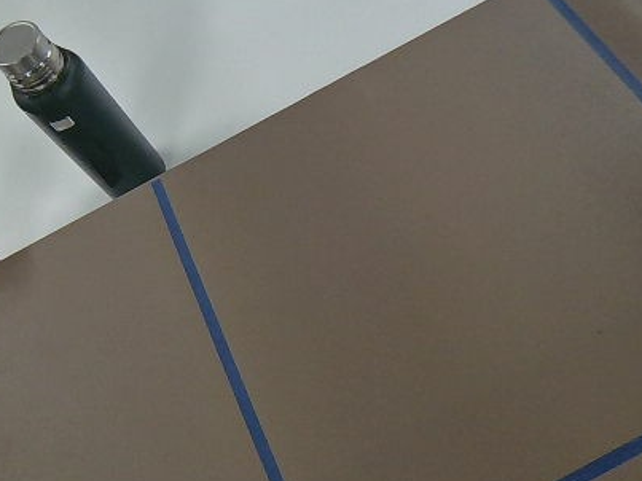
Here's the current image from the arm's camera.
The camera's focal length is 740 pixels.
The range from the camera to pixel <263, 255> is 626 mm.
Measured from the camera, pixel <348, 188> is 634 mm away.
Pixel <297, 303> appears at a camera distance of 598 mm.
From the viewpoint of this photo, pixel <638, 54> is 623 mm away.
